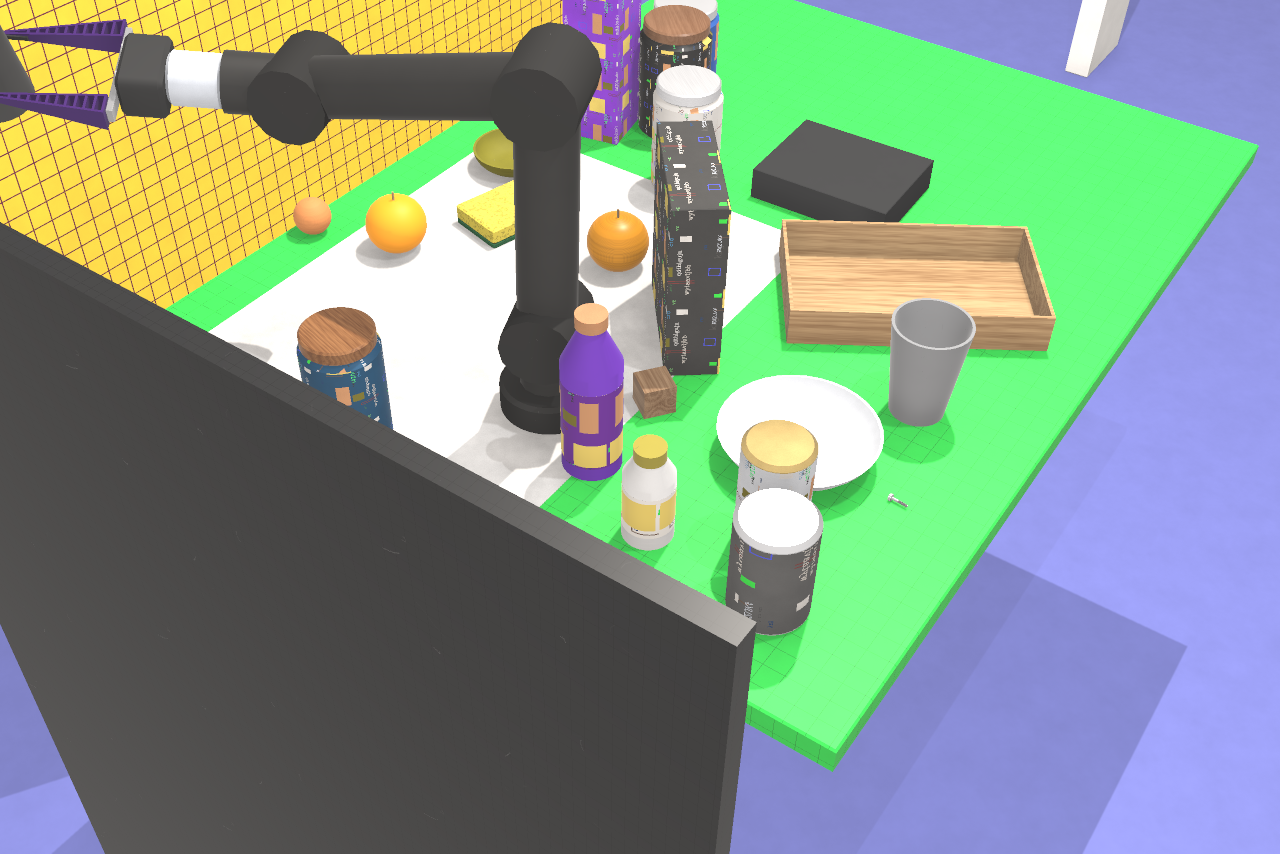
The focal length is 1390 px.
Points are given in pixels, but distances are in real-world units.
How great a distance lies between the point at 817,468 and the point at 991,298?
34.9cm

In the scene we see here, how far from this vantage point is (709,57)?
1.707 metres

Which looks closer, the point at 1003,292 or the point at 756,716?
the point at 756,716

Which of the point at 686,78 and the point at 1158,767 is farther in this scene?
the point at 1158,767

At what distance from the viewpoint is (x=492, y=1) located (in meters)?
2.118

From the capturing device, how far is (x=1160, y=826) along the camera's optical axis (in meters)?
2.085

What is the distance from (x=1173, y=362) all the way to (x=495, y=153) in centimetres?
175.1

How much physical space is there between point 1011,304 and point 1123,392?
1418 mm

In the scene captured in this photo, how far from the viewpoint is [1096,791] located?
2128 millimetres

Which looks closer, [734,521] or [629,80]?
[734,521]

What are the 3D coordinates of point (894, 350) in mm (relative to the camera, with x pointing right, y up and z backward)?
(244, 73, -1335)

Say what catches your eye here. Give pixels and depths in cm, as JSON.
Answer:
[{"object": "box", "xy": [840, 176], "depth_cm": 164.1}, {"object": "tray", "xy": [906, 263], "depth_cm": 157.6}]

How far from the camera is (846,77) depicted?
6.231 feet

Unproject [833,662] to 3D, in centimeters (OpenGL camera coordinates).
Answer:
(16.2, -19.7, -116.1)

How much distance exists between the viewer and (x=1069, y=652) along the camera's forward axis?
2.325 meters

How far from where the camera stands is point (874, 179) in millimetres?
1638

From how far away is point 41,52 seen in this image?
4.930 feet

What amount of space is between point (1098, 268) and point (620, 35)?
62.2cm
